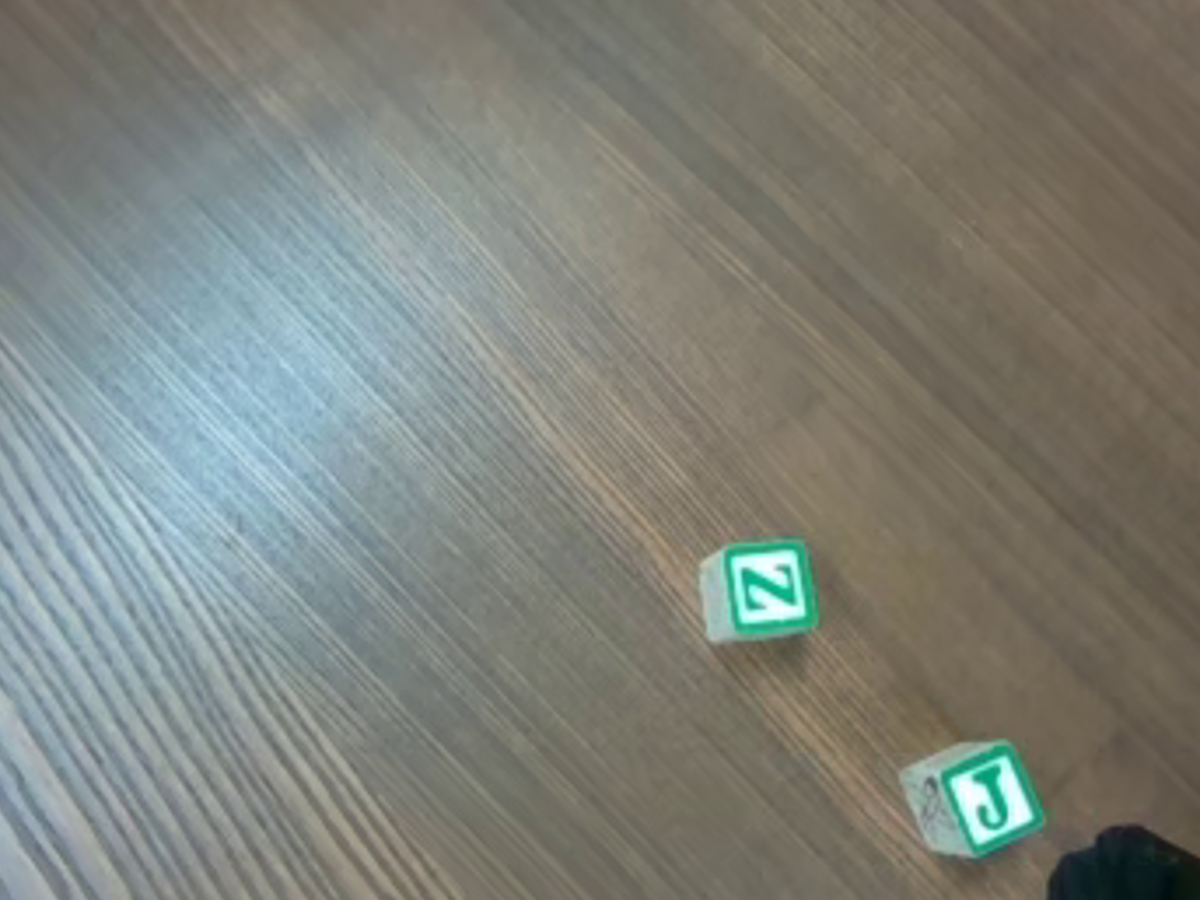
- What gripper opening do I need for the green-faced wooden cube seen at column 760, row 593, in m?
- ~0.04m
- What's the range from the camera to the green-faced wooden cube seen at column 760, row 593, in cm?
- ~38cm
